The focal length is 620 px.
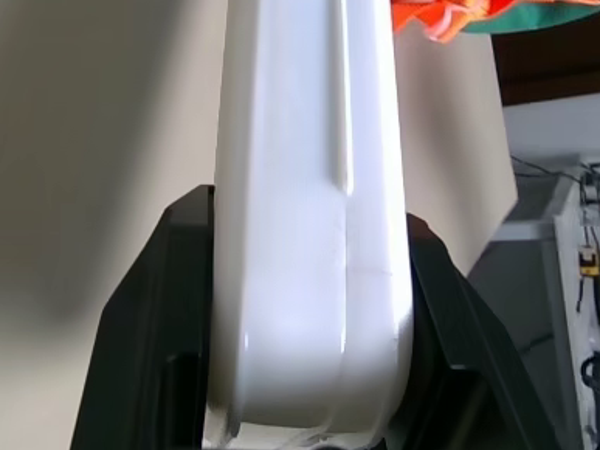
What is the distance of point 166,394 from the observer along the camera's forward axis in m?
0.08

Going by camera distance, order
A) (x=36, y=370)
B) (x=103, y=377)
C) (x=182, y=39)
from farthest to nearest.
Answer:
(x=182, y=39) > (x=36, y=370) > (x=103, y=377)

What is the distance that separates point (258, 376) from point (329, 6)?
0.07 metres

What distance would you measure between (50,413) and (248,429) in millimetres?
112

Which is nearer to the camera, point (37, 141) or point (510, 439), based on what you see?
point (510, 439)

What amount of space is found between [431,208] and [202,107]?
26.8cm

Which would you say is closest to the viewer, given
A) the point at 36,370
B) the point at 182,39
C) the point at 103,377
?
the point at 103,377

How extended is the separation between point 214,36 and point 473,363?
20.8 centimetres

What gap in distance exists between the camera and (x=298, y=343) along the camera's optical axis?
88 mm

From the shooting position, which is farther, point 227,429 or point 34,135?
point 34,135

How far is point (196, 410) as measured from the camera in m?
0.09

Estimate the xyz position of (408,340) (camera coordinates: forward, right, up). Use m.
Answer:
(0.093, 0.015, -0.017)

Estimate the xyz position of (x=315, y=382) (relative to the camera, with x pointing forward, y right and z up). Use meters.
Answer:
(0.089, 0.002, -0.022)

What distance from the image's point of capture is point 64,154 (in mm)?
189

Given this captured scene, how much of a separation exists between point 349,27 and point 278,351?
0.189 feet

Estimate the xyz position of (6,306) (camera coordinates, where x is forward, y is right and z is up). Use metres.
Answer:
(0.168, -0.083, -0.023)

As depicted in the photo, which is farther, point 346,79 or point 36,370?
point 36,370

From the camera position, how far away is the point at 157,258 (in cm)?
9.6

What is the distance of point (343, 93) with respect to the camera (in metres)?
0.10

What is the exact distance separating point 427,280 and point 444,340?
1.3 cm

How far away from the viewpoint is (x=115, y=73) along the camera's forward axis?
0.687 feet

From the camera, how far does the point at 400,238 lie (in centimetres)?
9.8

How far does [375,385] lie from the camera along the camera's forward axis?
9.0cm
